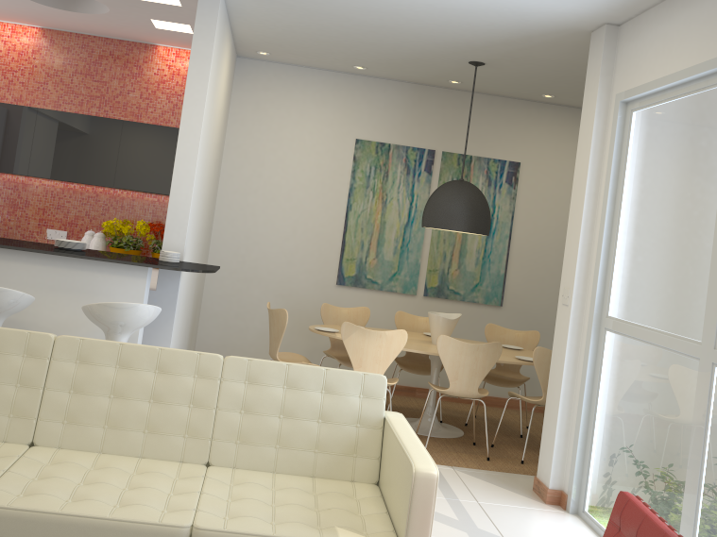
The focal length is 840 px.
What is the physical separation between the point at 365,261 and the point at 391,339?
7.28 feet

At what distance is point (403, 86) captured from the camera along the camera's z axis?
335 inches

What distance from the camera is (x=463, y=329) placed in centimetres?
871

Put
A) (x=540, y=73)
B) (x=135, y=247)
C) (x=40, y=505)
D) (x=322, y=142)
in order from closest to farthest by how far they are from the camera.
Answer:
(x=40, y=505)
(x=540, y=73)
(x=135, y=247)
(x=322, y=142)

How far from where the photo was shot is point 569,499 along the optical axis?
5.51 metres

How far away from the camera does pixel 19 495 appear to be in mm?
3228

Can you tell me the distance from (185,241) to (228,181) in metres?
2.55

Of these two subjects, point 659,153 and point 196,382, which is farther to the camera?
point 659,153

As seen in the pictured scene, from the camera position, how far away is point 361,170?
8488 mm

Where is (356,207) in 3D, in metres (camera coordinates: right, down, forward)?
(-0.02, -0.63, 8.51)

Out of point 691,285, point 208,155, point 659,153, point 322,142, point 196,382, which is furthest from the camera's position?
point 322,142

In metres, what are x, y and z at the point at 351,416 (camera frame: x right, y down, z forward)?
(-0.03, 0.69, 3.99)

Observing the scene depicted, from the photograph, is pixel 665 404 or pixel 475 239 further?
pixel 475 239

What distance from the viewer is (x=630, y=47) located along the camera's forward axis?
208 inches

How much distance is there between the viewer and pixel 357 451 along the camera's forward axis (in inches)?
156

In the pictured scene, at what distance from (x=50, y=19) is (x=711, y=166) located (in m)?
6.12

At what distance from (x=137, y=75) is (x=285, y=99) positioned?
151 centimetres

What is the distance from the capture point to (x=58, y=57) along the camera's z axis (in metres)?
8.13

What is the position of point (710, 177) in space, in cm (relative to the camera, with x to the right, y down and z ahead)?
(179, -46, 428)

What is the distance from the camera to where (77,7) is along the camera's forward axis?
7.25 metres

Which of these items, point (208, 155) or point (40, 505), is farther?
point (208, 155)

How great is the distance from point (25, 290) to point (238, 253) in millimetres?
3336

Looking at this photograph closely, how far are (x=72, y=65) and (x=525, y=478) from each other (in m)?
5.72
